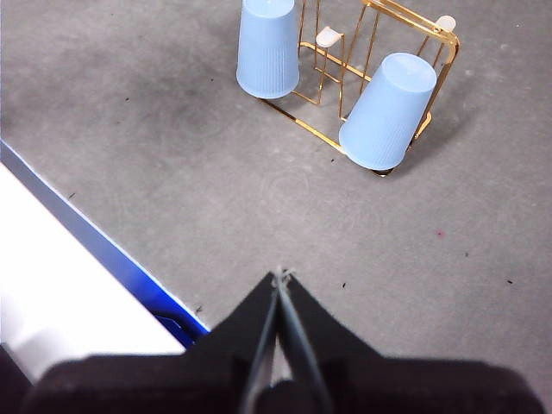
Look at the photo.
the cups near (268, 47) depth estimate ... 0.430 m
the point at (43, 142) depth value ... 0.504 m
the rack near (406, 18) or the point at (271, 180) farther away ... the point at (271, 180)
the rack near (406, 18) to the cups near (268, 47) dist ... 0.146 m
